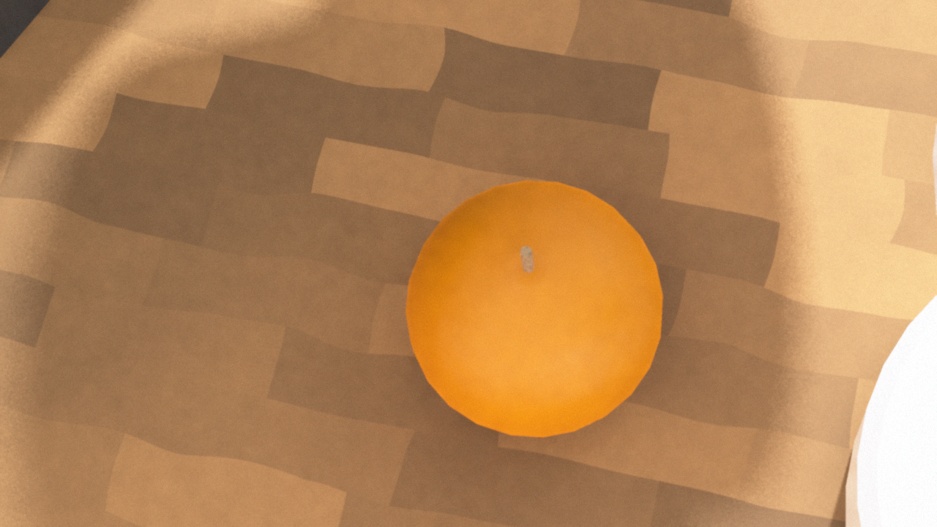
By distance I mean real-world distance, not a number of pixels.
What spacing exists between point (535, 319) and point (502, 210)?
0.028 m

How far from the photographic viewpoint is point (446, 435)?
491 mm

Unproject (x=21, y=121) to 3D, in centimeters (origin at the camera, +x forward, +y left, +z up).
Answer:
(53.0, 11.8, 3.8)

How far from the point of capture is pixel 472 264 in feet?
1.471

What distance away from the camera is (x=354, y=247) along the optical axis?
0.510 metres

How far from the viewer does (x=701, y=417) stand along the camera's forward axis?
1.598 ft

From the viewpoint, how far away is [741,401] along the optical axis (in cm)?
48.8

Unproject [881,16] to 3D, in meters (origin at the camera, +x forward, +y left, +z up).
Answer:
(0.521, -0.107, 0.064)

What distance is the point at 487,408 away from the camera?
1.491 ft

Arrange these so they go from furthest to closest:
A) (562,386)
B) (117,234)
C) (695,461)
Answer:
(117,234) > (695,461) > (562,386)

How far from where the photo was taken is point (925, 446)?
44.5cm

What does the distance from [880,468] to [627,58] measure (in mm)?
135

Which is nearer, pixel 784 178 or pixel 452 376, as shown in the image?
pixel 452 376

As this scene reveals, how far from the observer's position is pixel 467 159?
1.693 feet

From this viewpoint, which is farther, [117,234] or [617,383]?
[117,234]

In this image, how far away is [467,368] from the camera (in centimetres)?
44.9

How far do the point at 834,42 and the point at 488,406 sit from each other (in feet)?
0.470

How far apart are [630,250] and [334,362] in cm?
8.8

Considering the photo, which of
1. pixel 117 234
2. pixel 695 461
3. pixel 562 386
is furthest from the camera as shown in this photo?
pixel 117 234

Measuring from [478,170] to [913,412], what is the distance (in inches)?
5.15

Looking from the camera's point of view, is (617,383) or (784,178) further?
(784,178)

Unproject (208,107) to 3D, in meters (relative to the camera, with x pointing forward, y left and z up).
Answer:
(0.527, 0.068, 0.041)

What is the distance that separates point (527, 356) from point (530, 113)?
96 millimetres
